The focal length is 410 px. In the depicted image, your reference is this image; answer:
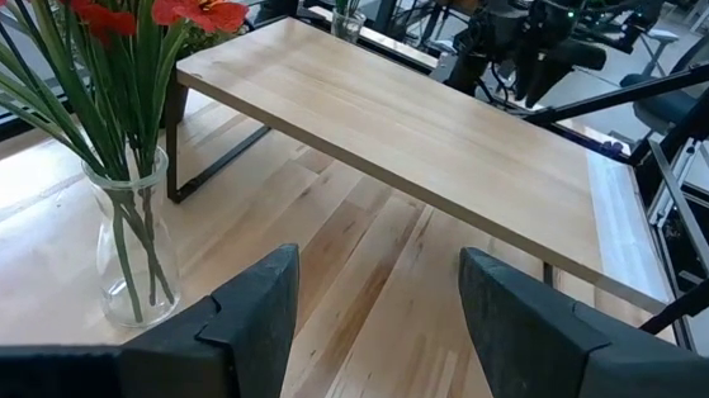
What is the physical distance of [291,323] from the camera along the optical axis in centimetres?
9.6

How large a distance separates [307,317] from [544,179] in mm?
237

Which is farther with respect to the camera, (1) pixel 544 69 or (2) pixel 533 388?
(1) pixel 544 69

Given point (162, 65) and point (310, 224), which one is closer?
point (162, 65)

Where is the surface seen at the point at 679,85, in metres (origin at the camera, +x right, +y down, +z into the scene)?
(0.496, -0.174, 0.628)

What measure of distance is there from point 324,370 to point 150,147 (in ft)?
0.695

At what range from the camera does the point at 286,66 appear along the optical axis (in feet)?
1.238

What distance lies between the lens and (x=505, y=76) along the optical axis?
2.689ft

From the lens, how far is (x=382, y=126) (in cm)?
34.6

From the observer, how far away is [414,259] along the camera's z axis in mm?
447

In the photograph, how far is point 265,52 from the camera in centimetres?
38.5

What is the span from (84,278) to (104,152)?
0.160 metres

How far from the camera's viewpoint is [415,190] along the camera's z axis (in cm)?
30.2

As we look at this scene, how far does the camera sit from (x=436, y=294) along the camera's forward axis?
419 millimetres

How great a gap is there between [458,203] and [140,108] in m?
0.212

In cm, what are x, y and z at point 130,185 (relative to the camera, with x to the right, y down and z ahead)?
(-13.0, -0.8, 23.5)

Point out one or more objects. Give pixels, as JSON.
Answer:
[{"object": "glass vase", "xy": [133, 246]}]

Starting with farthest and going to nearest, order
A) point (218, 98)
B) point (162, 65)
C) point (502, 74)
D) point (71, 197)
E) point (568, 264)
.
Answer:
1. point (502, 74)
2. point (71, 197)
3. point (218, 98)
4. point (568, 264)
5. point (162, 65)
